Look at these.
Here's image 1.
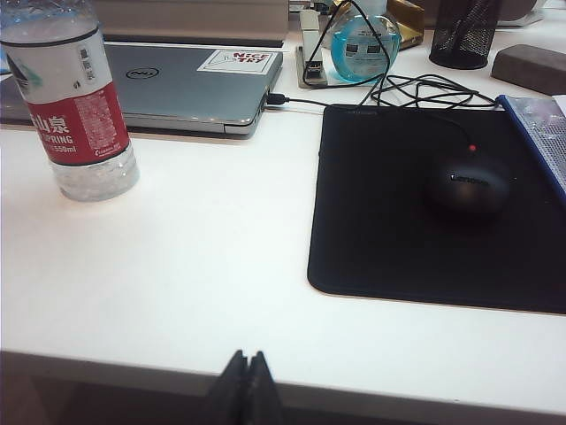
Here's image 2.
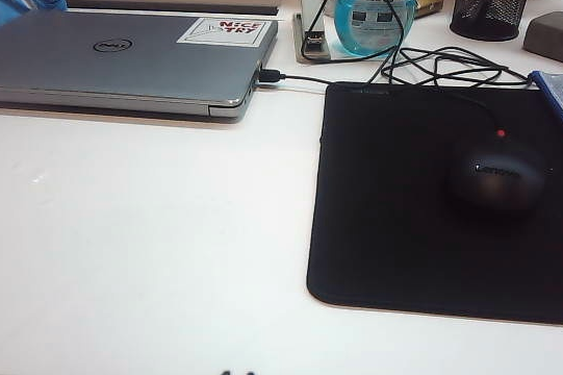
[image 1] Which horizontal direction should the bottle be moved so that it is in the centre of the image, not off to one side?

Right.

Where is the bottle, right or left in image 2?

Right.

